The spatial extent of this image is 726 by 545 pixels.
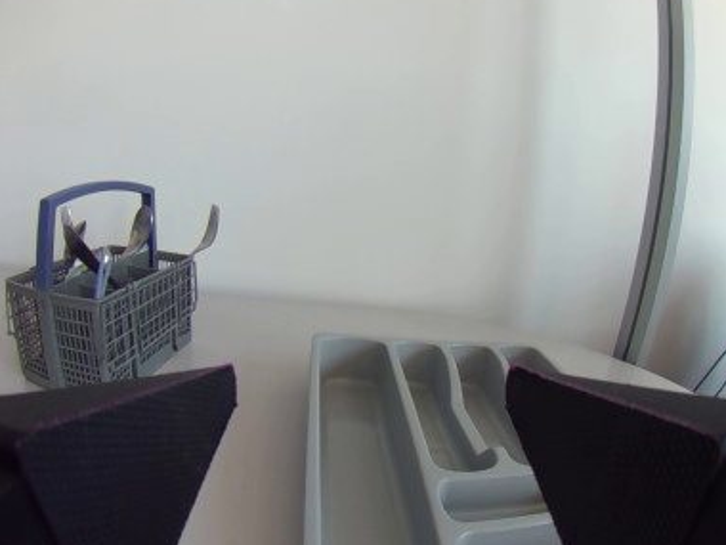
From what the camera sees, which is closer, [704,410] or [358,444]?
[704,410]

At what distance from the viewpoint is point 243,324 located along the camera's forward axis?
654 millimetres

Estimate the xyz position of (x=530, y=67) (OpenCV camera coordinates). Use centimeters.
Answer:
(32.8, -40.3, 74.4)

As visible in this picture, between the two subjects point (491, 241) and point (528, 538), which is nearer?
point (528, 538)

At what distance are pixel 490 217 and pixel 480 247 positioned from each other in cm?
6.3

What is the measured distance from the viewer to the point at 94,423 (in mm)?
51

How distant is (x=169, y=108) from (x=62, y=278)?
1.517 feet

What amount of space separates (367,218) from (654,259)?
515mm

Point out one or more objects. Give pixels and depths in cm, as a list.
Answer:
- basket (102, 306): 34.9 cm
- organizer (354, 442): 38.7 cm

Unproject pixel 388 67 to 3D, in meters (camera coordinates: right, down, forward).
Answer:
(0.045, -0.373, 0.731)

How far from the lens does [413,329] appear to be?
2.347 ft

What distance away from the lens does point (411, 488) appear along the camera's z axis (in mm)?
293

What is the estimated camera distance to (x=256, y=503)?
293 mm

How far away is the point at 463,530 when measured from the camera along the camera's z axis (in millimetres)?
236

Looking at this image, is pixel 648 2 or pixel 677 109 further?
pixel 648 2

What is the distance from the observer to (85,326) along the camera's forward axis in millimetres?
348

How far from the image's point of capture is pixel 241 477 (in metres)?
0.32

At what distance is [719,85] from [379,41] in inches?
34.97
